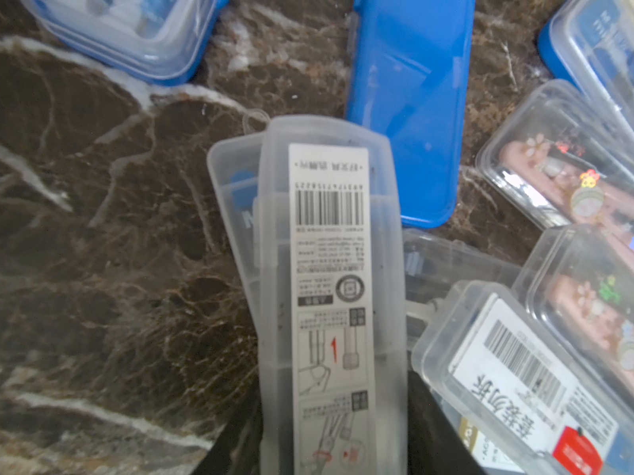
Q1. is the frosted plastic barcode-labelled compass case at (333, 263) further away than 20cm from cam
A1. no

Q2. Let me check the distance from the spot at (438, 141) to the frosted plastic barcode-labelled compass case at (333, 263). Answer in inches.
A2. 2.8

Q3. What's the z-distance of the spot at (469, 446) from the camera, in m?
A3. 0.102

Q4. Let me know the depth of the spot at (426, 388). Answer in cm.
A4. 8.0

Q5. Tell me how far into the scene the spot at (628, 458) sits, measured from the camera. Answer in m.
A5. 0.100

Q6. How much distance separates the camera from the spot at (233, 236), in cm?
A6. 10.5

